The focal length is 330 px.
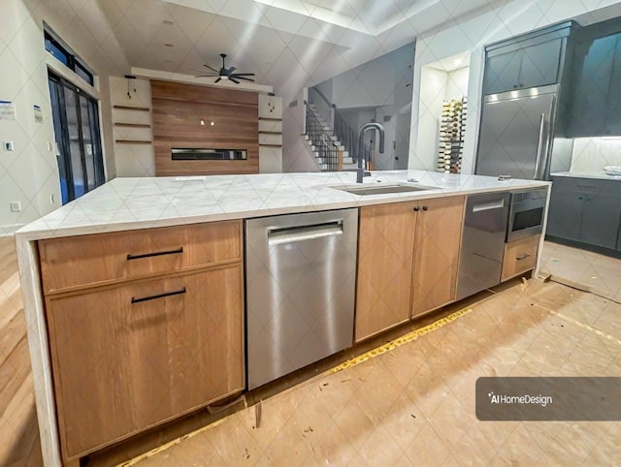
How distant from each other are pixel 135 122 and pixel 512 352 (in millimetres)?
8238

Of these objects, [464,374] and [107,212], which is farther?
[464,374]

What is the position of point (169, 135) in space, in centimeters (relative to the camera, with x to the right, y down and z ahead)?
(-316, -221, 746)

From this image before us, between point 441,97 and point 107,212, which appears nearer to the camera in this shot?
point 107,212

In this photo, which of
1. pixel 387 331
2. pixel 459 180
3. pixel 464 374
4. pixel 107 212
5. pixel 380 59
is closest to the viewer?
pixel 107 212

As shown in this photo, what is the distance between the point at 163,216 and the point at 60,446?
30.5 inches

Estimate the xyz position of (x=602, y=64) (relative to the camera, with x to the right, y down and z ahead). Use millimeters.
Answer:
(3152, -1830, 3602)

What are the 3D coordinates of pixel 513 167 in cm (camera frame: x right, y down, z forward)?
(250, -82, 409)

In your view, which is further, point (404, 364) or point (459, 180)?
point (459, 180)

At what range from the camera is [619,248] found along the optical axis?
11.1 feet

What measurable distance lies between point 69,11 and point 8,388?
14.9 ft

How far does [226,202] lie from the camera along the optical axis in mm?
1354

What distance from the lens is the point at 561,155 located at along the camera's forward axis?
3980 millimetres

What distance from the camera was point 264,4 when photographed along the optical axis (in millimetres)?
4121

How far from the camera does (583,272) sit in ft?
9.83

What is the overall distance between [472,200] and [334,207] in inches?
43.1

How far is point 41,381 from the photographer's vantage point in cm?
94

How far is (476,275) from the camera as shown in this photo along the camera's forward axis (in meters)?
2.26

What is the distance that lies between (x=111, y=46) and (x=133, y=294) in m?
6.12

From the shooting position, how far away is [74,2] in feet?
12.5

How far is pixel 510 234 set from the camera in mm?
2410

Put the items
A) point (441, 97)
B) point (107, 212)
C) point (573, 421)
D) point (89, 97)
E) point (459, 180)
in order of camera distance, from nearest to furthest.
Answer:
point (107, 212) → point (573, 421) → point (459, 180) → point (441, 97) → point (89, 97)

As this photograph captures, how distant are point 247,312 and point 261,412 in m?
0.45
